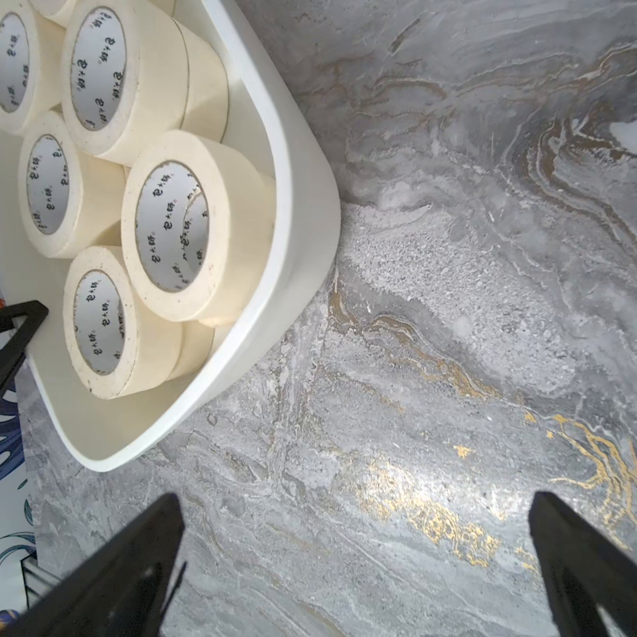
Q: For alignment with the roll at (209, 200), is a left correction of the hand required? True or false?
A: True.
Q: Along the gripper's axis, how far is the roll at (209, 200) ahead of the jaws?
A: 15.1 cm in the pointing direction.
Q: Up-down offset from the TCP line to the roll at (209, 200), per the wrist camera?
A: The roll at (209, 200) is 4.9 cm up.
